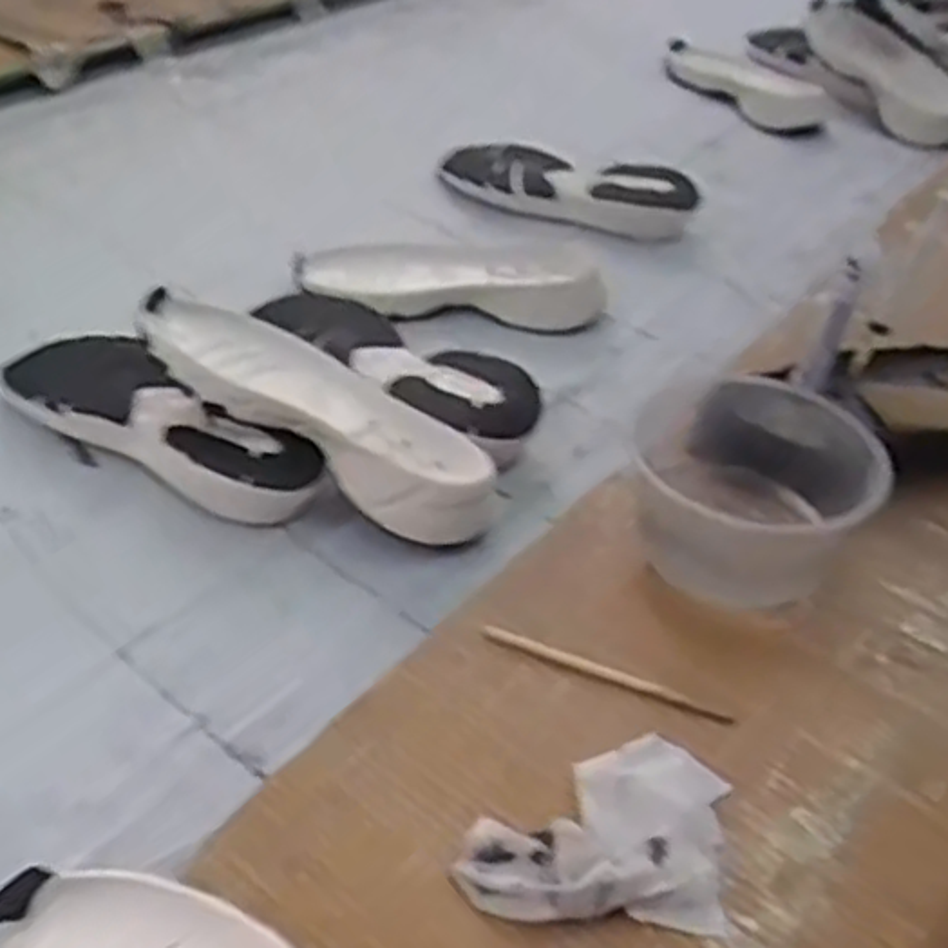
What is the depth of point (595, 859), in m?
0.460
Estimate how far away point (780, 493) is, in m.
0.573
